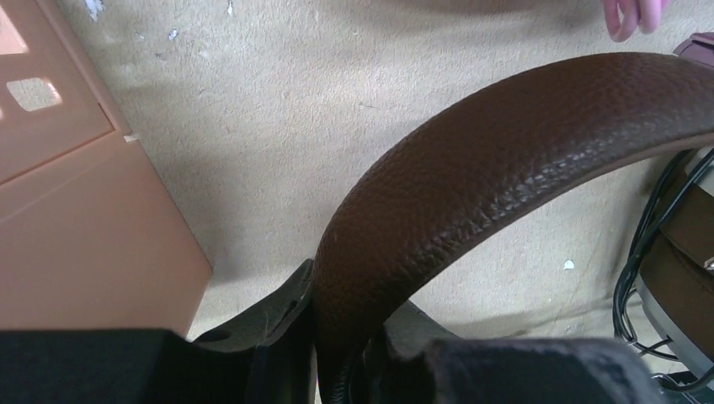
**Question:** I'd like the distance from the camera to the spot at pixel (402, 301). Use mm.
**Answer:** 74 millimeters

**Question:** What's the depth to the spot at pixel (48, 327)? Use mm.
**Answer:** 74 millimeters

**Question:** how far between the spot at pixel (48, 327) and the spot at pixel (402, 301)
Use mm.
**Answer:** 73 millimeters

**Question:** Please identify which of the spot at pixel (552, 140) and the spot at pixel (422, 73) is nearest the camera.
**Answer:** the spot at pixel (552, 140)

